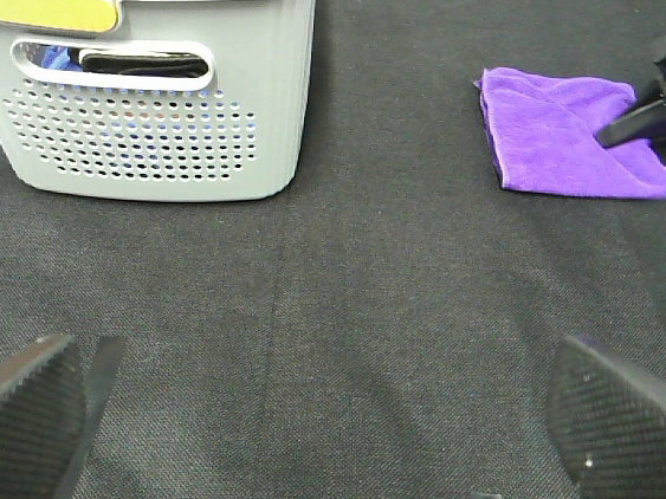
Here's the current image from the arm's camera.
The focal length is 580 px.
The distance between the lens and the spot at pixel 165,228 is 45.5 centimeters.
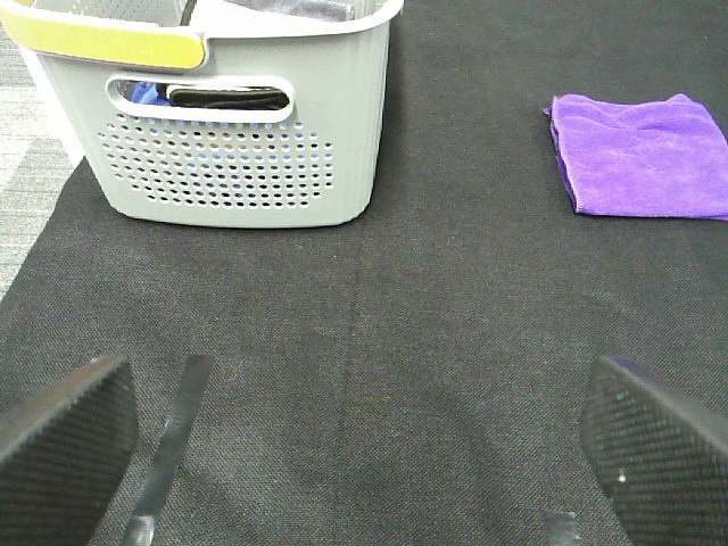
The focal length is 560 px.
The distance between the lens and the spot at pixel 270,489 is 34.3 centimeters.
